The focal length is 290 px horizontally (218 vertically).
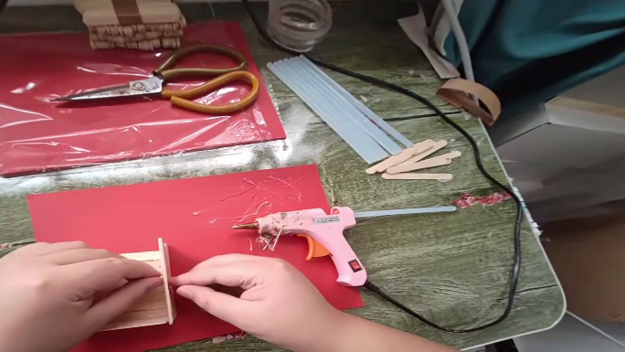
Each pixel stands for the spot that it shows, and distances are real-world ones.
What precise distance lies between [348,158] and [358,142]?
0.096ft

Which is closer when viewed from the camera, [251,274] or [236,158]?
[251,274]

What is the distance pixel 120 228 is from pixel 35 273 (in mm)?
114

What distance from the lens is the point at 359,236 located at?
12.77 inches

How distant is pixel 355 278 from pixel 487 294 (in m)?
0.173

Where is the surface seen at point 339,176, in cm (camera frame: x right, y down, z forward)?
(2.9, 0.2, 35.8)

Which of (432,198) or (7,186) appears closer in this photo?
(7,186)

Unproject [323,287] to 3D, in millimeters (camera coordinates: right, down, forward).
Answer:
(16, 149, 281)

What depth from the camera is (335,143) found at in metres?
0.380

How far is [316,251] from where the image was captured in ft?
0.936

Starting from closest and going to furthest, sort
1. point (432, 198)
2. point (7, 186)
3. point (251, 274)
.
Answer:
1. point (251, 274)
2. point (7, 186)
3. point (432, 198)

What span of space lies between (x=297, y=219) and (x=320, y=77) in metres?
0.246

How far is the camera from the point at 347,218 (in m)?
0.305

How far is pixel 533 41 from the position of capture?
511 mm

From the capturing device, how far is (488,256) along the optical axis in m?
0.367

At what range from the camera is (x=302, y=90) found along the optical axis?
0.404m

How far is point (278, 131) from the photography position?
0.358m

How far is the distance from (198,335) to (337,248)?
177 millimetres

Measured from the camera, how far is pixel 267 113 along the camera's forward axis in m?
0.366

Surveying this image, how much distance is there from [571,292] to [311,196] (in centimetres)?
88.7

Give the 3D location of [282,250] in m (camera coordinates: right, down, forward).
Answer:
(-0.028, 0.099, 0.287)

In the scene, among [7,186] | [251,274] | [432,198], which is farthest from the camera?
[432,198]

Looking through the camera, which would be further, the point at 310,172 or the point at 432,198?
the point at 432,198
